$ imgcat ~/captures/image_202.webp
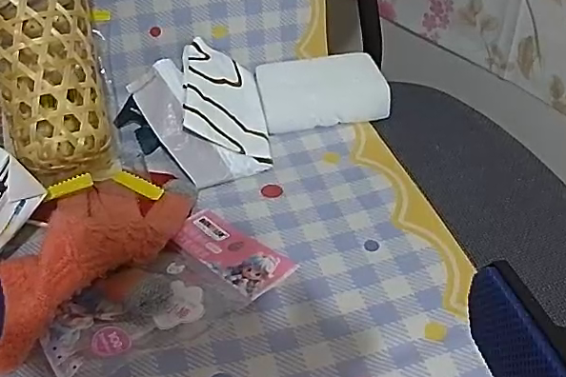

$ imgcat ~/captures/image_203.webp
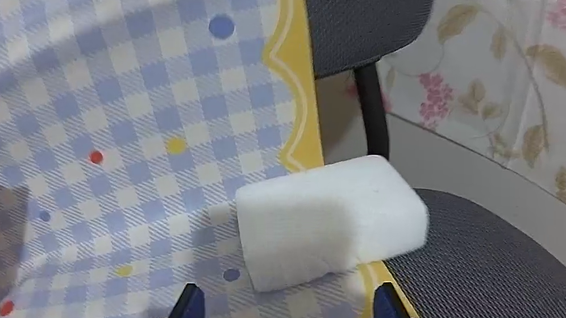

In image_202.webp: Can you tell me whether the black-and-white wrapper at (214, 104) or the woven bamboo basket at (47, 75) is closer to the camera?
woven bamboo basket
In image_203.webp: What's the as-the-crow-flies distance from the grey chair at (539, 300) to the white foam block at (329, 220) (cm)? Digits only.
13.0
